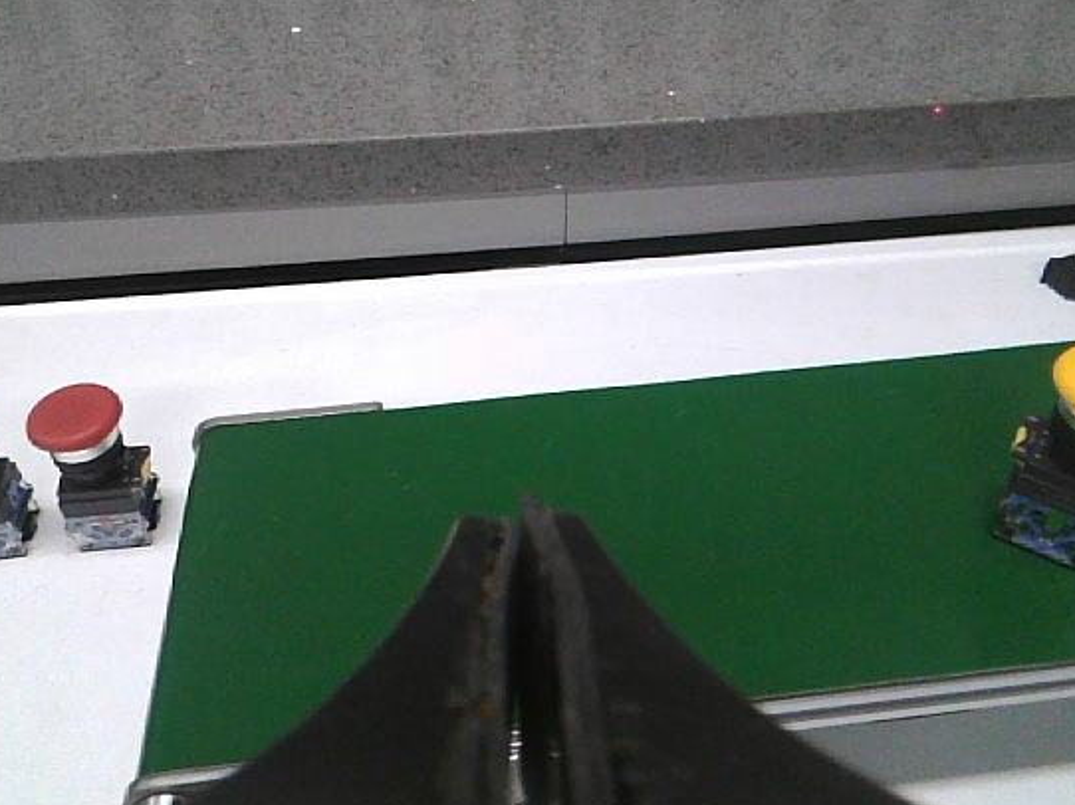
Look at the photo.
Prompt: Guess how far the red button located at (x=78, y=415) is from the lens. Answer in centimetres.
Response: I'd say 41.1 centimetres.

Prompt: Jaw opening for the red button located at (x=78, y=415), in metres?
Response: Just about 0.037 metres.

